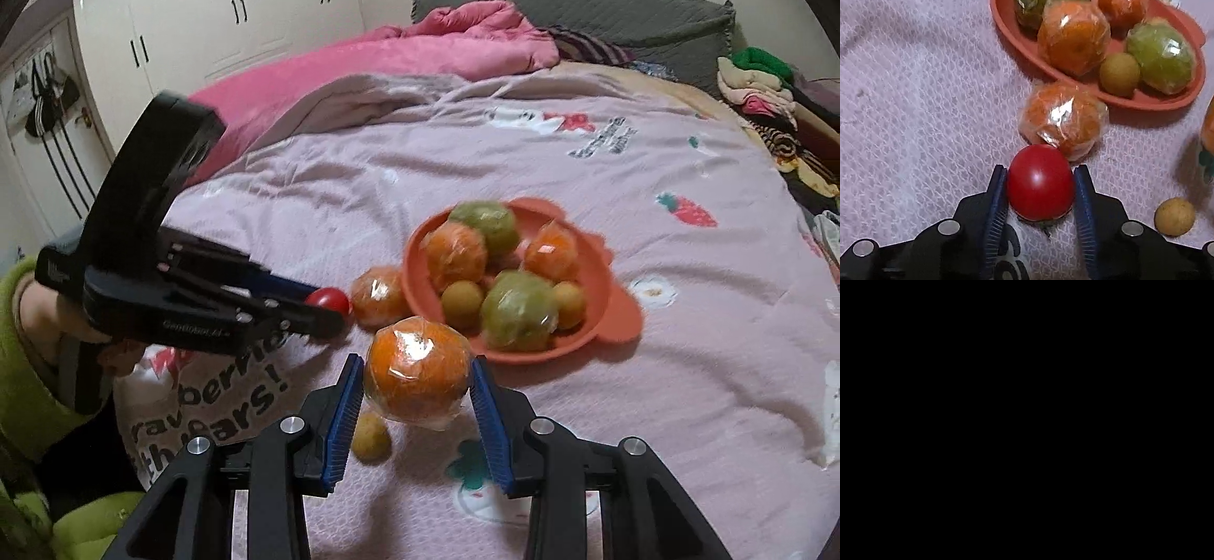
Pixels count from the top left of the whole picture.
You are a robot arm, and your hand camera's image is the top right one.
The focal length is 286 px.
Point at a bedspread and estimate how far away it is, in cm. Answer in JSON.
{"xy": [854, 89], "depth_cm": 12.7}
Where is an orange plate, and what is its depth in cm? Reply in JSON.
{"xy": [1002, 15], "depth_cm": 16.9}
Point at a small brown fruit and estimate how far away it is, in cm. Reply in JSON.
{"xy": [1175, 217], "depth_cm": 13.6}
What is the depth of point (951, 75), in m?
0.147
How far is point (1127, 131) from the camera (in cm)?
16.0
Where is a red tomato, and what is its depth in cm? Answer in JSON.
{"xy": [1040, 184], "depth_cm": 10.8}
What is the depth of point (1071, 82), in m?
0.145
